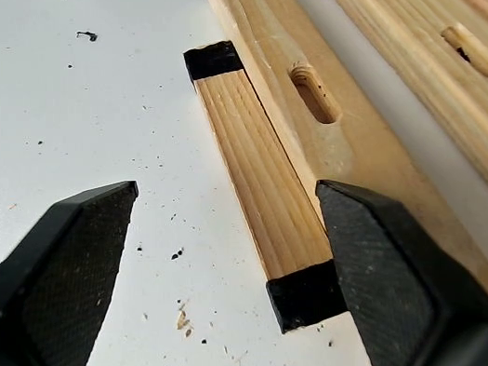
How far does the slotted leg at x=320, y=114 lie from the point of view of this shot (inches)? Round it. About 5 in
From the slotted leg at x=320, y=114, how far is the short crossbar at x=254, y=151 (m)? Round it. About 0.03 m
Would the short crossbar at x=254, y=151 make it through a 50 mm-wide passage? Yes
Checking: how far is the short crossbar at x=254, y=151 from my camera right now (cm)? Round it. About 12 cm
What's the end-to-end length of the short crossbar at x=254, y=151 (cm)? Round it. About 14 cm
